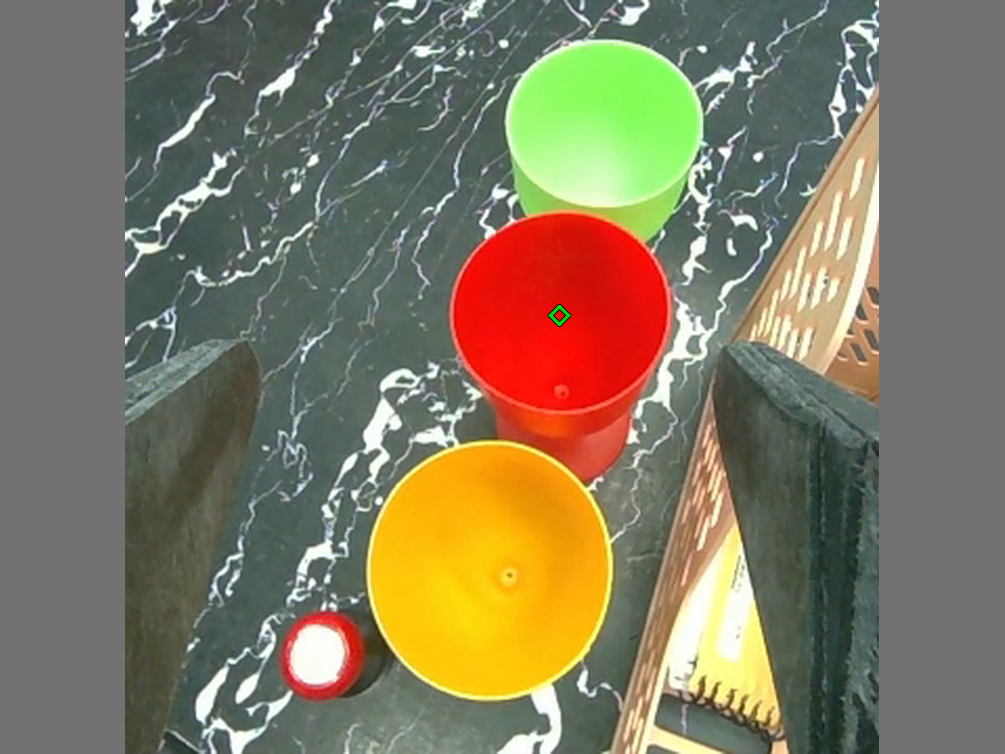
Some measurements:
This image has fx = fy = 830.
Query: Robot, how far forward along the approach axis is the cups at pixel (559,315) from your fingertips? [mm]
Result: About 145 millimetres.
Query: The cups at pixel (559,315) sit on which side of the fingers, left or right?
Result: Right.
